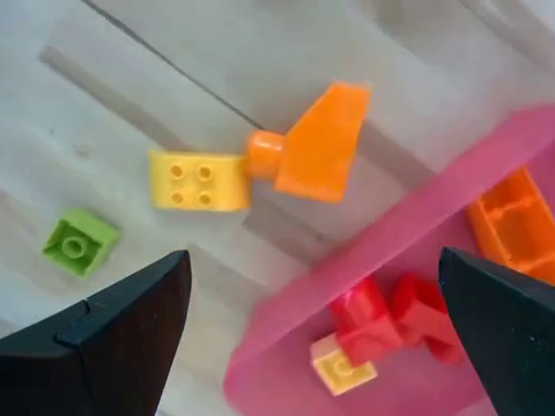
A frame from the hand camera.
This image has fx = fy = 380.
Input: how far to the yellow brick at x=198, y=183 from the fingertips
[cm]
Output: Something like 12.9 cm.
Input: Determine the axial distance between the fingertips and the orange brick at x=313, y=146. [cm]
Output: 10.3 cm more.
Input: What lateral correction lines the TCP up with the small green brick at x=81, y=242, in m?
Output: Approximately 0.138 m to the left.
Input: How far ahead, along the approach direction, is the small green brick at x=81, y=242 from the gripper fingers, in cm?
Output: Around 11.1 cm forward.
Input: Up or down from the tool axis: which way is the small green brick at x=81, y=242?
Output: Go down.
